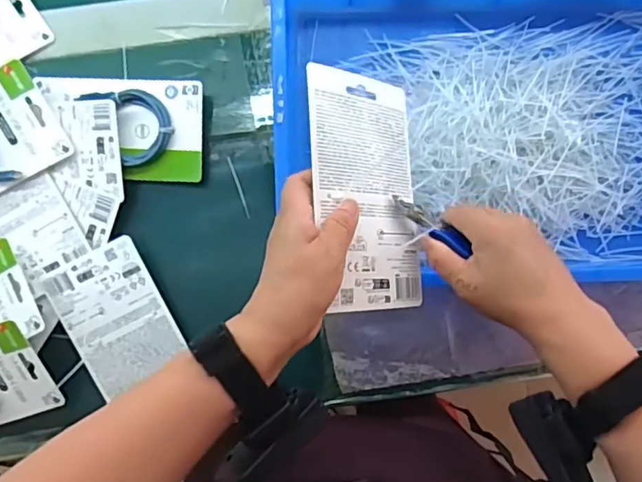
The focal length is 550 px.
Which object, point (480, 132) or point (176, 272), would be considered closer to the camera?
point (480, 132)

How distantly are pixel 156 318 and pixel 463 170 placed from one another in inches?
13.33

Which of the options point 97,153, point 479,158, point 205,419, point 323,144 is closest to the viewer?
point 205,419

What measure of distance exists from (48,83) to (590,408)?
1.894ft

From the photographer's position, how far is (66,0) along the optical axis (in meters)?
0.61

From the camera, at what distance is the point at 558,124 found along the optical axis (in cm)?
53.2

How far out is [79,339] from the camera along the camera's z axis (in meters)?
0.57

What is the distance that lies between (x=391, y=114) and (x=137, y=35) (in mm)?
314

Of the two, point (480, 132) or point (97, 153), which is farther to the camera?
point (97, 153)

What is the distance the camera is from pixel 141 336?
57.3 cm

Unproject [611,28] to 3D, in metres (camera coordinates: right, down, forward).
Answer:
(0.296, -0.215, 0.554)

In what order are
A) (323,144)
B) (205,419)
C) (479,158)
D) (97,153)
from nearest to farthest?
(205,419) → (323,144) → (479,158) → (97,153)

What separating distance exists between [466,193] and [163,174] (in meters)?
0.30

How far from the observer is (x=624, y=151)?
1.778ft

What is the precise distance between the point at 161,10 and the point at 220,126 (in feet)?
0.44

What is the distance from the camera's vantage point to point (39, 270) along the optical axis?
0.58 m

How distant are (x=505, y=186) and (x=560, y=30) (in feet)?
0.58

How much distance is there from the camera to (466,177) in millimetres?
520

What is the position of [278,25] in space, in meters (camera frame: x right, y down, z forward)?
(-0.035, -0.188, 0.502)

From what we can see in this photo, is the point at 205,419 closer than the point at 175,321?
Yes

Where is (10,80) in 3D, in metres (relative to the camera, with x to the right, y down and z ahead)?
(-0.292, -0.150, 0.562)

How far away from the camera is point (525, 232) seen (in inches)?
15.15

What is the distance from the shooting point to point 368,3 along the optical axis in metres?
0.54
